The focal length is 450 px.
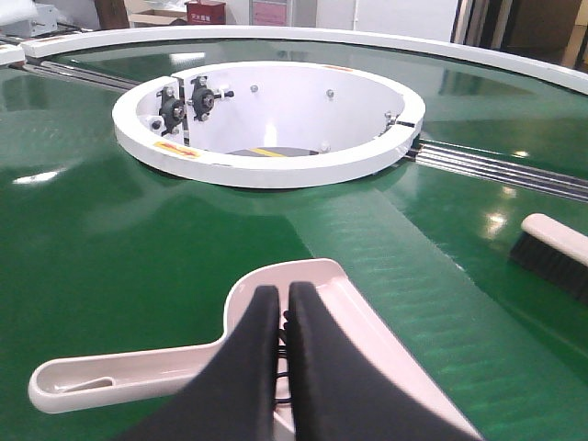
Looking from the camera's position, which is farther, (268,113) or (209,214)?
(268,113)

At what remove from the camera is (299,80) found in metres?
1.172

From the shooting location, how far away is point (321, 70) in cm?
115.1

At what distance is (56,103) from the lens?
0.969 m

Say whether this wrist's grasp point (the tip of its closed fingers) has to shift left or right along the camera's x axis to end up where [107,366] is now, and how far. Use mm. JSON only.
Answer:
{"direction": "left", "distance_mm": 114}

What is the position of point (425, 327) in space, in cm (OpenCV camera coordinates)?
(13.7, 12.2, 43.8)

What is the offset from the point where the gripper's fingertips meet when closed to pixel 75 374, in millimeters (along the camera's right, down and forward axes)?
(-131, 80, 168)

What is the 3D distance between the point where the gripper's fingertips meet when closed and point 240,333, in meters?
0.016

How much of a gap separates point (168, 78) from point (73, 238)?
22.20 inches

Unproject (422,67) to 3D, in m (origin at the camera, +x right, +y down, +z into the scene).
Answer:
(0.413, -0.397, 1.352)

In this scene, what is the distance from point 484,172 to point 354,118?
440mm

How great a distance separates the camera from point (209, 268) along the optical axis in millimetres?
503

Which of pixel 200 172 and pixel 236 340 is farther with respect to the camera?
pixel 200 172

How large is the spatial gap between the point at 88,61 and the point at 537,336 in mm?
1295

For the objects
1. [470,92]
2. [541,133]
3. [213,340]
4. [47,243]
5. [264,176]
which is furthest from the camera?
[470,92]

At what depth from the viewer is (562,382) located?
388 mm

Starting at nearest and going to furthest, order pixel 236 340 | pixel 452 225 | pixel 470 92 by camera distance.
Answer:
pixel 236 340
pixel 452 225
pixel 470 92

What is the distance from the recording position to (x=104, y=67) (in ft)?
4.102

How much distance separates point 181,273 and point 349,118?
0.755 m

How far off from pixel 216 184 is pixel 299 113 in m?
0.590

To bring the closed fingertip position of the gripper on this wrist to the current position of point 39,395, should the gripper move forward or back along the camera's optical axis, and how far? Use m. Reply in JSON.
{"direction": "forward", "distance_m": 0.138}

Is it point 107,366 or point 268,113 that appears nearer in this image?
point 107,366

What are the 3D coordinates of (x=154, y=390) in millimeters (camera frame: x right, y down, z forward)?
(-82, 122, 291)

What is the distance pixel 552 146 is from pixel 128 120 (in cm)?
77.1

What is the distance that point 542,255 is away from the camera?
0.503 meters

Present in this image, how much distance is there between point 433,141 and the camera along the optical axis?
85.0 cm

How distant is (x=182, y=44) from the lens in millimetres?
1551
